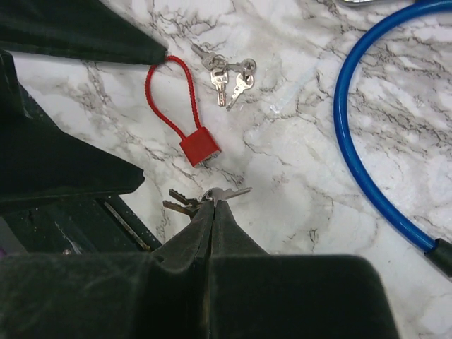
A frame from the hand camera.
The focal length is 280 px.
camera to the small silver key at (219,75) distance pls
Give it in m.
Somewhere near 0.304 m.

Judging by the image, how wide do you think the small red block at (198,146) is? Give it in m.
roughly 0.033 m

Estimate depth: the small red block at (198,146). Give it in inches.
Looks like 11.2 in.

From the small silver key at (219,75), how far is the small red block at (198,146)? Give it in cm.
My estimate is 8.4 cm.

